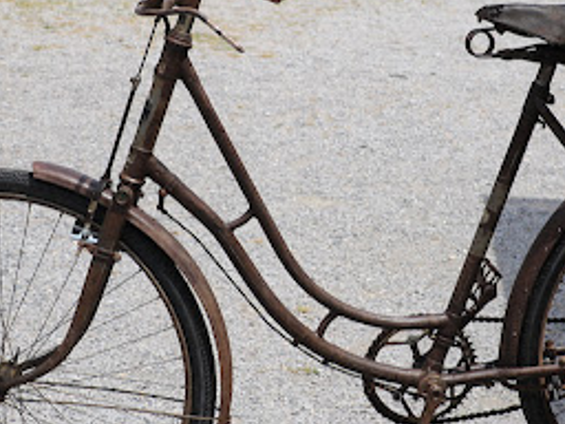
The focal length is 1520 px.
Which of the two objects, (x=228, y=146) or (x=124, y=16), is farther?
(x=124, y=16)

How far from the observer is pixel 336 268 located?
5544 millimetres

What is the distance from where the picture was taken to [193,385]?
131 inches

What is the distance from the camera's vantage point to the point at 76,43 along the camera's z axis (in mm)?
9437

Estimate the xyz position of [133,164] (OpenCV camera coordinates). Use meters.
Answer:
(-0.32, -0.10, 3.28)

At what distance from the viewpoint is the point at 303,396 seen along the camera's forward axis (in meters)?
4.49

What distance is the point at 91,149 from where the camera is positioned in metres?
7.12

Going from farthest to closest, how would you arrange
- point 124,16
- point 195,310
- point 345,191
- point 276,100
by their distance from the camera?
point 124,16 > point 276,100 > point 345,191 > point 195,310

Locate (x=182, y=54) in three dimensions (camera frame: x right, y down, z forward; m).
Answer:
(-0.21, -0.34, 3.27)

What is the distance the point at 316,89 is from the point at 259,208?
491 centimetres

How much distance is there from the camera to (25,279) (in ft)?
17.7

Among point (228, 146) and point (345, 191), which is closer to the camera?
point (228, 146)

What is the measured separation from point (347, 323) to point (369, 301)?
558 millimetres

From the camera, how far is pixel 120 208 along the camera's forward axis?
3.28 m

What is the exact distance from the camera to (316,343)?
138 inches

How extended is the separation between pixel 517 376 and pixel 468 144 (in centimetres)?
378

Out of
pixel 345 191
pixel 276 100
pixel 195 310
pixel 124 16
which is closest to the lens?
pixel 195 310

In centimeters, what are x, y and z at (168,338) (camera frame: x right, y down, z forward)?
(-35, 39, 479)

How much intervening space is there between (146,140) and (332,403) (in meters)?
1.43

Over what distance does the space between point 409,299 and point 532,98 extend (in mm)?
1956

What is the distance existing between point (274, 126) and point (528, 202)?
1728 millimetres

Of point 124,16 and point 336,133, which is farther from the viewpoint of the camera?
point 124,16

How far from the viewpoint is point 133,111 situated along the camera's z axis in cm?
801
